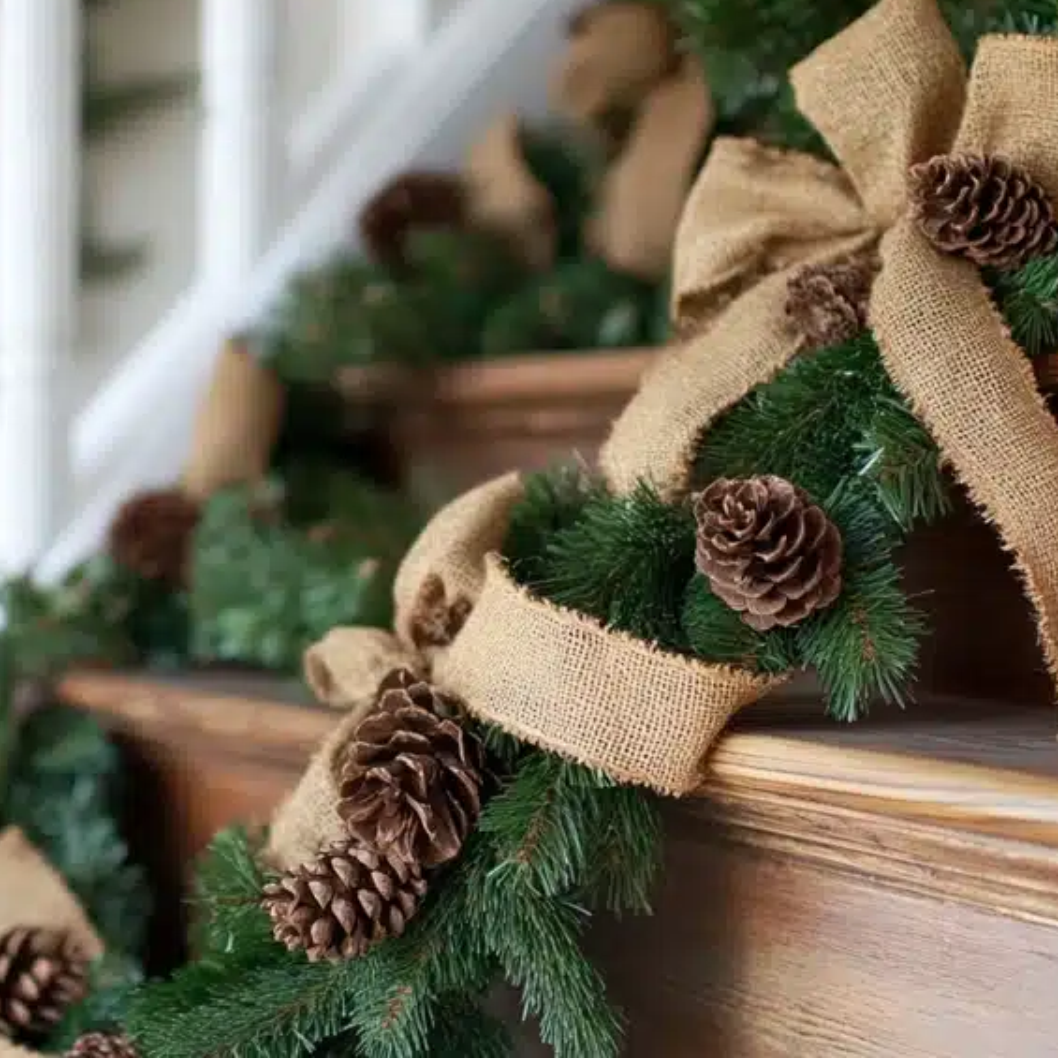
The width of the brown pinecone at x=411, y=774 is 4.6 cm.
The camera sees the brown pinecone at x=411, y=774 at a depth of 70.5 cm.
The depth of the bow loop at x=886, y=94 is 76.3 cm.
